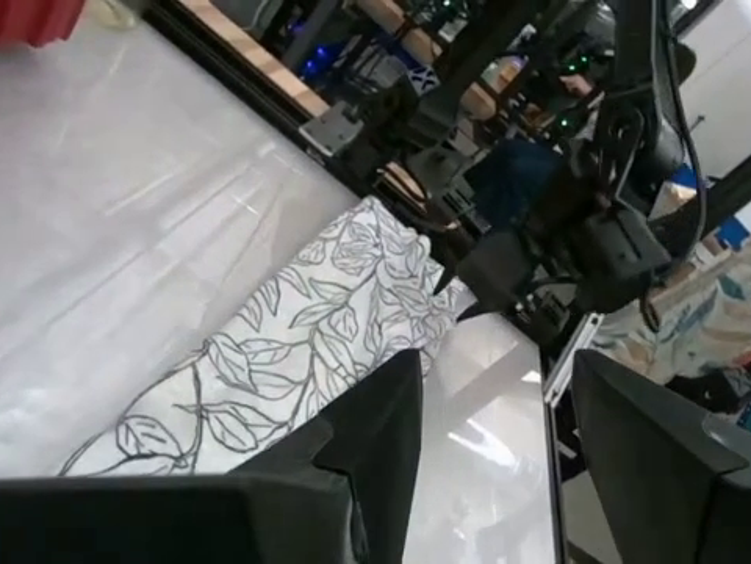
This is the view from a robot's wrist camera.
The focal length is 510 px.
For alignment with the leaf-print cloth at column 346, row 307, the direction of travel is left.
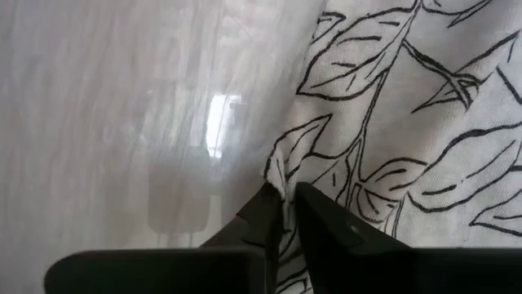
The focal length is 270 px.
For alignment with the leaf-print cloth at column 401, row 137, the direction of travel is right.
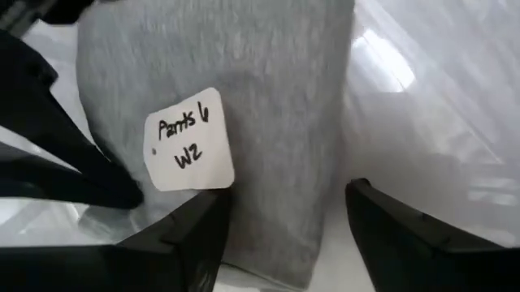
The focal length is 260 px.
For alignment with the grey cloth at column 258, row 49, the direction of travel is left.
